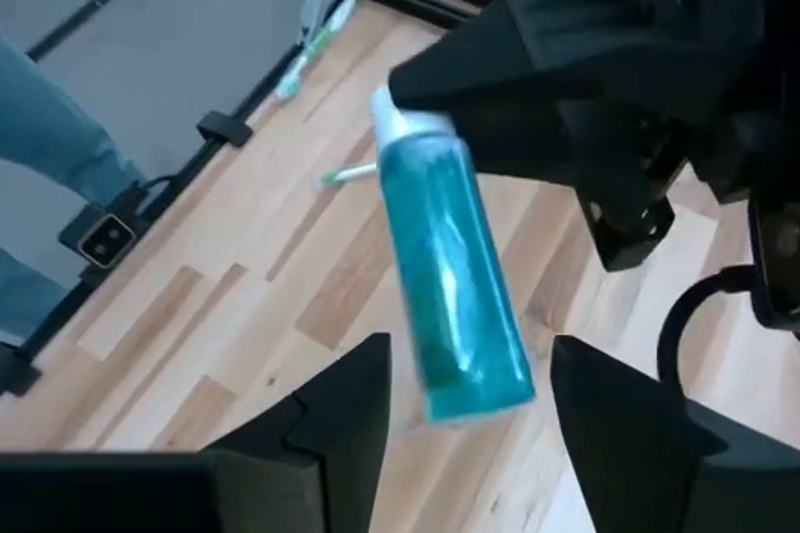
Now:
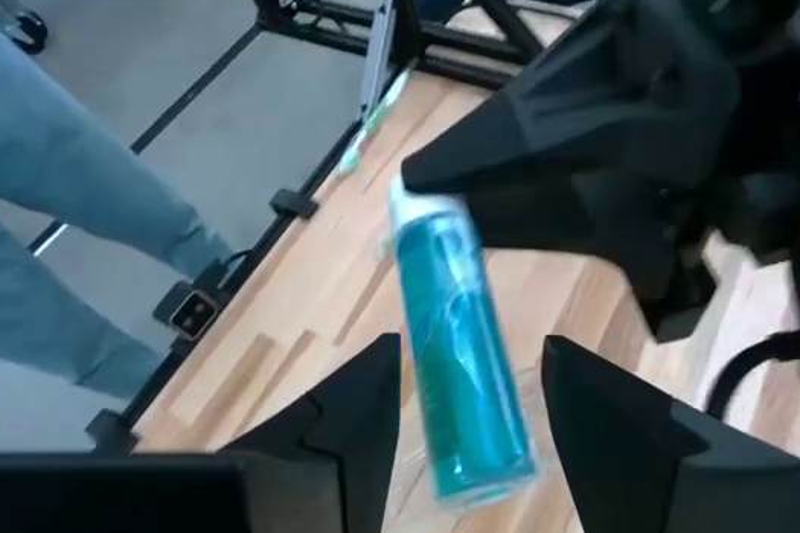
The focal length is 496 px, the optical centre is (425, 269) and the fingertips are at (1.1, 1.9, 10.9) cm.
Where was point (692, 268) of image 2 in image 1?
[657, 201]
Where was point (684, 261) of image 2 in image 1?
[654, 194]
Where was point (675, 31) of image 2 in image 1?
out of view
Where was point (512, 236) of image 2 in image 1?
[494, 162]
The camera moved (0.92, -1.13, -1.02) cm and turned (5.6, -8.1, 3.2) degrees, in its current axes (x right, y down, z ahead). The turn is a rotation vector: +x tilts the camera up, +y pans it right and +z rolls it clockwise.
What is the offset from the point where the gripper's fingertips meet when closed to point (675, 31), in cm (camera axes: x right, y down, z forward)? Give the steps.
In image 1: out of view, so can't triangulate
Estimated depth ≈ 10.6 cm
Right of the camera = (x − centre x) × depth ÷ focal length = (675 − 425) × 10.6 ÷ 496 = 5.3 cm
Down from the camera = (y − centre y) × depth ÷ focal length = (31 − 269) × 10.6 ÷ 496 = -5.1 cm
Offset = (right, down, depth) − fingertips = (5.3, -5.1, 10.6) − (1.1, 1.9, 10.9) = (4.2, -7.0, -0.3) cm
Between the fingers? no
